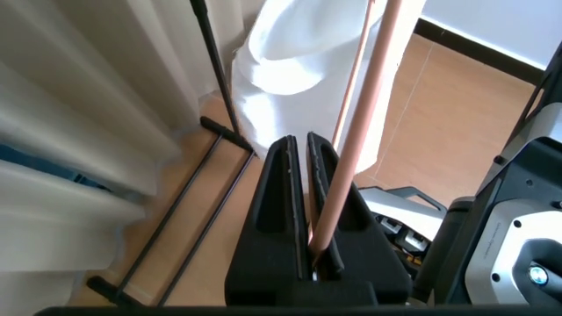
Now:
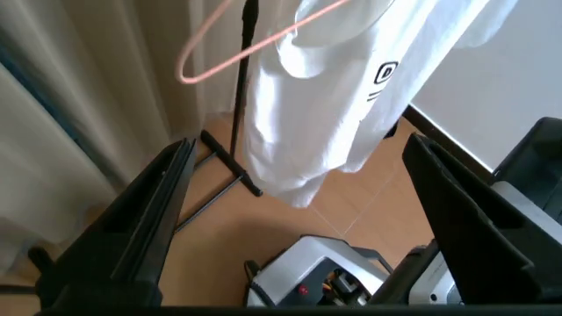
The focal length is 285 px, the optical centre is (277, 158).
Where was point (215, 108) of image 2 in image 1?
[204, 89]
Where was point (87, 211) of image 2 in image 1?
[123, 232]
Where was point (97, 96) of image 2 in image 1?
[75, 132]
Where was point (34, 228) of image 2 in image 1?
[81, 265]
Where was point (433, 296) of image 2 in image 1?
[495, 275]
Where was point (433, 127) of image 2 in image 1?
[443, 31]
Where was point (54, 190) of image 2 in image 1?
[83, 227]
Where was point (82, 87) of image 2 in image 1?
[53, 130]
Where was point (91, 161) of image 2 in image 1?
[103, 191]
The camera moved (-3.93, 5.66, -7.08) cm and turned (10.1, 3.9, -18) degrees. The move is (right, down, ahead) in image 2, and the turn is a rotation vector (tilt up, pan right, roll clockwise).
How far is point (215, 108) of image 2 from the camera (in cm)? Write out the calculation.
In image 1: (204, 89)
Lens distortion: small
Corrected for the turn = (204, 89) rotated by (-10.1, -3.9, 18) degrees = (203, 117)
Parallax in x = 203 - 215 = -12 px
Pixels from centre = 203 - 277 = -74 px
Depth = (focal length * move right - pixels from centre * move ahead) / parallax = (285 * (-3.93) - (-74) * (-7.08)) / (-12) = (-1120.05 - 523.92) / (-12) = -1643.97 / (-12) = 137.0 cm
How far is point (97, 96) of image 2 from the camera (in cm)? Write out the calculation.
In image 1: (75, 132)
Lens distortion: small
Corrected for the turn = (75, 132) rotated by (-10.1, -3.9, 18) degrees = (60, 115)
Parallax in x = 60 - 97 = -37 px
Pixels from centre = 60 - 277 = -217 px
Depth = (focal length * move right - pixels from centre * move ahead) / parallax = (285 * (-3.93) - (-217) * (-7.08)) / (-37) = (-1120.05 - 1536.36) / (-37) = -2656.41 / (-37) = 71.8 cm
